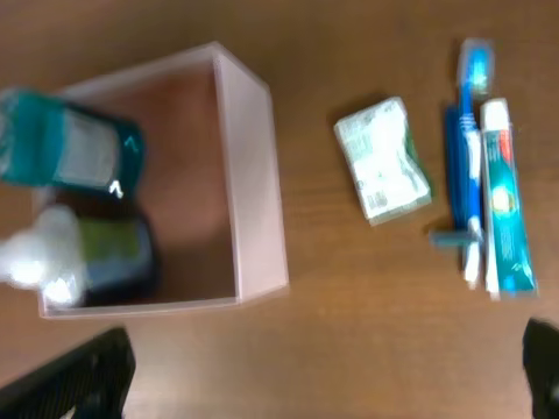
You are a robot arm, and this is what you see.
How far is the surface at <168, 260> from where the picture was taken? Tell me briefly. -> Around 15.9 inches.
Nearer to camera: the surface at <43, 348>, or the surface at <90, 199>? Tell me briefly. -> Looks like the surface at <90, 199>.
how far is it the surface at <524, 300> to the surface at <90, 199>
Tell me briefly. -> I get 16.0 inches.
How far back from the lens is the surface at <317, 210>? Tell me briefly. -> The camera is 13.6 inches from the surface at <317, 210>.
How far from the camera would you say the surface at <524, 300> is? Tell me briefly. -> Maybe 10.9 inches.
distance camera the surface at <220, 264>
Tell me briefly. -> About 14.9 inches from the camera.
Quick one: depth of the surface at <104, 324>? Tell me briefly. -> Estimated at 17.1 inches.
